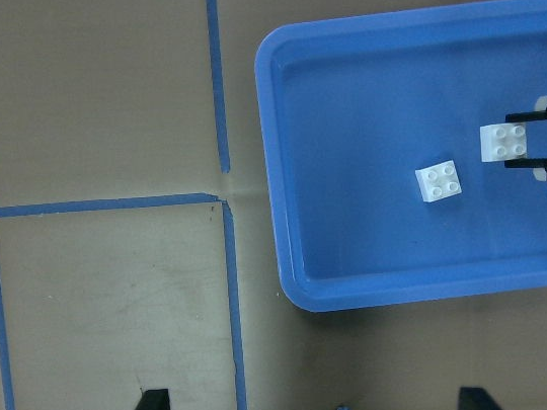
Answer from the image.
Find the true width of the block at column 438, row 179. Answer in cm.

~4 cm

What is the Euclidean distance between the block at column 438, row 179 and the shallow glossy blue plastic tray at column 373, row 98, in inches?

~4 in

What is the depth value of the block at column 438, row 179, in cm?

~44 cm

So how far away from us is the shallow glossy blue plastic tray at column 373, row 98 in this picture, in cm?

~46 cm

